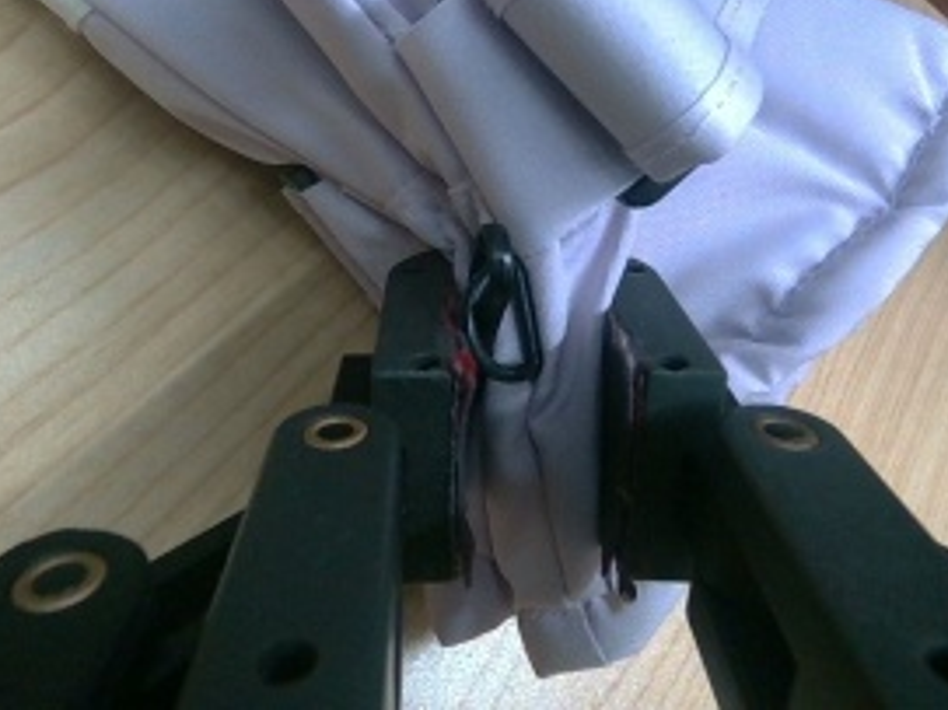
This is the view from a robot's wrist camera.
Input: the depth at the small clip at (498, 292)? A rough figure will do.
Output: Around 3 inches
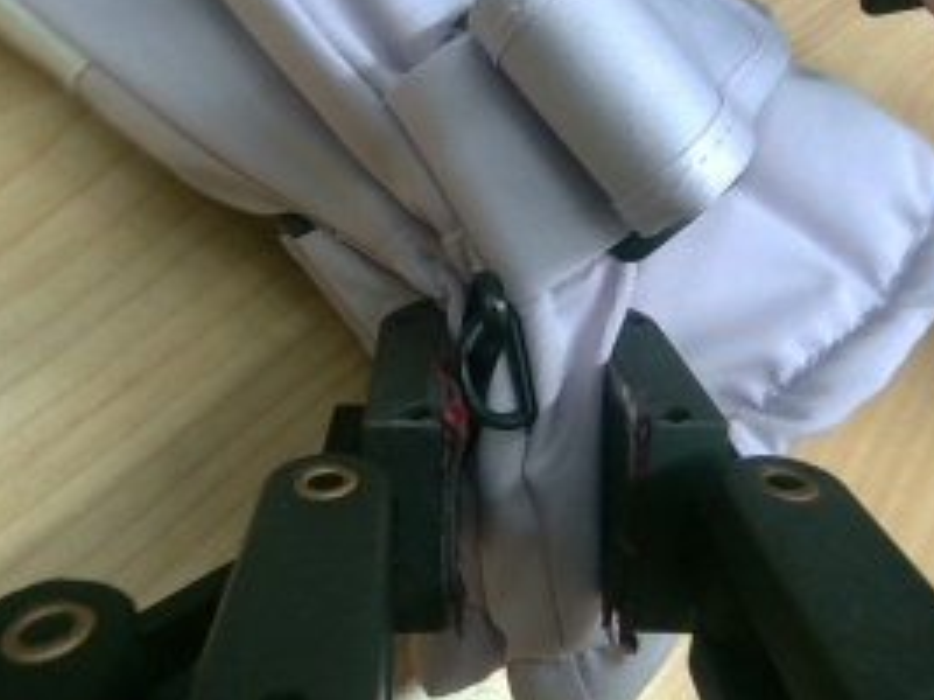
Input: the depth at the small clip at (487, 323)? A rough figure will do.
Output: Around 3 inches
